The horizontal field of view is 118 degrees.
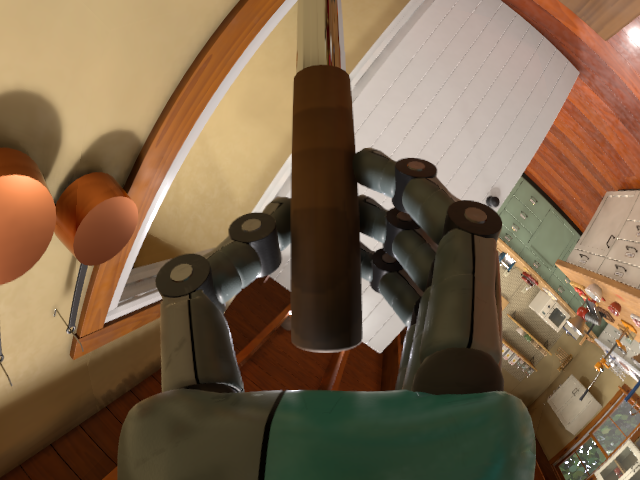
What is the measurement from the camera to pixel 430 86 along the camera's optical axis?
1.295 metres

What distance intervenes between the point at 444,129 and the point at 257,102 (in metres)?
1.059

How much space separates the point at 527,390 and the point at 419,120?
4.802 m

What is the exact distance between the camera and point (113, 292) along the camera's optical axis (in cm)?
66.2

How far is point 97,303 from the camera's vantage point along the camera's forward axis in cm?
61.9

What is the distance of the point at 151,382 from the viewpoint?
1.360 meters

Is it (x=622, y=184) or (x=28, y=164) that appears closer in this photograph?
(x=28, y=164)

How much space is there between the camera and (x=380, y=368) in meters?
3.147

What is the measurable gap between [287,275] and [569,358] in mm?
4916

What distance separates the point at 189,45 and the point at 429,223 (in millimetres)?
538

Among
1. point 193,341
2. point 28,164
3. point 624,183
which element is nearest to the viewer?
point 193,341

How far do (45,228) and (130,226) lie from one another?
7.00 inches

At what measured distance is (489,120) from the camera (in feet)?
4.219

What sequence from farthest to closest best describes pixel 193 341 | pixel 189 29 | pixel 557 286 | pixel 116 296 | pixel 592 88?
pixel 557 286 → pixel 592 88 → pixel 116 296 → pixel 189 29 → pixel 193 341

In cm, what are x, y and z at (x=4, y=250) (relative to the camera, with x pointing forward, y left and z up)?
(24.9, 40.0, -1.3)

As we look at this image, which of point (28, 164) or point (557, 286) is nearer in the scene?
point (28, 164)

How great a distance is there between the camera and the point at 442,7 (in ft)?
3.923

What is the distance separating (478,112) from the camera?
1286 millimetres

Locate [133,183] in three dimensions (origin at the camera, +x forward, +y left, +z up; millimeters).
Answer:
(515, 357, 108)

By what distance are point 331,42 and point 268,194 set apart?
4.833 ft

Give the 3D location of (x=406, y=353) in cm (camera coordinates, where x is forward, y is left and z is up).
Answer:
(8.8, -2.6, -3.5)

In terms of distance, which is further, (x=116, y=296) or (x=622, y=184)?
(x=622, y=184)

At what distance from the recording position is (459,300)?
0.051 meters
